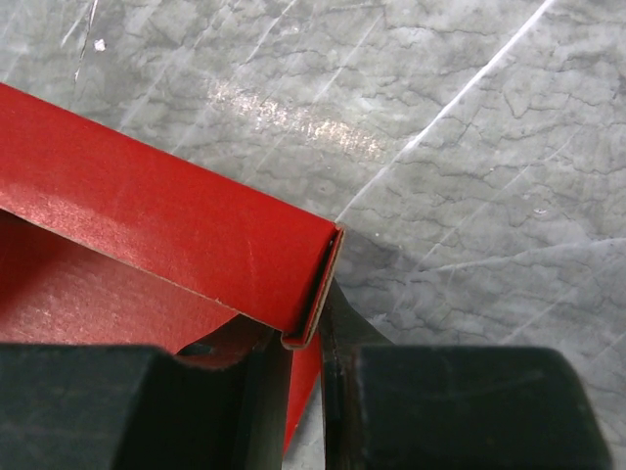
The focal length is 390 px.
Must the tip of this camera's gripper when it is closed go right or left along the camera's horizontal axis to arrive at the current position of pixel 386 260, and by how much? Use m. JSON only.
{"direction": "right", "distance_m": 0.031}

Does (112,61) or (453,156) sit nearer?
(453,156)

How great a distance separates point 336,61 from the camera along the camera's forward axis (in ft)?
0.487

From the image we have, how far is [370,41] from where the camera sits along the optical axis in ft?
0.474

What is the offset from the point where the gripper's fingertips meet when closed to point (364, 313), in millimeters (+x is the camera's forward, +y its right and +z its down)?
(1, 23, 13)

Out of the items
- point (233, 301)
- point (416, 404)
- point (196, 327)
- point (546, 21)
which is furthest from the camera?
point (196, 327)

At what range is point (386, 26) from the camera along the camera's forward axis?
143mm

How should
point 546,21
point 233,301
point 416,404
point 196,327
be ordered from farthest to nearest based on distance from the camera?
1. point 196,327
2. point 546,21
3. point 233,301
4. point 416,404

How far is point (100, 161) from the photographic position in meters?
0.080

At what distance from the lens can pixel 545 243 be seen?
132 millimetres

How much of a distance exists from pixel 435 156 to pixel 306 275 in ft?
0.278

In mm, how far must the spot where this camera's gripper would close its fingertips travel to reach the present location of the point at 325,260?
69

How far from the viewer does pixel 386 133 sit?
0.145 meters

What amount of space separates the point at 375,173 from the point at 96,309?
0.125 m

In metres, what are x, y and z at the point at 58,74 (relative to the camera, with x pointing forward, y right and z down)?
(0.186, -0.128, -0.077)

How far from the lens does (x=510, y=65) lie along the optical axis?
0.132 m

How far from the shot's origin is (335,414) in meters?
0.053

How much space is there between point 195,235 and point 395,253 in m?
0.088

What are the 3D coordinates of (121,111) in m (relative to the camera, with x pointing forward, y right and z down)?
(0.177, -0.092, -0.056)

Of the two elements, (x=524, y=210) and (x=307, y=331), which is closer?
(x=307, y=331)

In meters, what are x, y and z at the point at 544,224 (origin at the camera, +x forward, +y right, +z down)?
(0.132, 0.077, -0.003)

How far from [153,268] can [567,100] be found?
13.7cm

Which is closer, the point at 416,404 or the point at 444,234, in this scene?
the point at 416,404

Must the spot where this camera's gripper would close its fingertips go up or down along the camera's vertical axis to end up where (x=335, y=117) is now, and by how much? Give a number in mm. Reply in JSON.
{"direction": "up", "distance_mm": 63}

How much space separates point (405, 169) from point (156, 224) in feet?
0.313

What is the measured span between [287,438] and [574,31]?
185 mm

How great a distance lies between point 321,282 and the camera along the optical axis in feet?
0.271
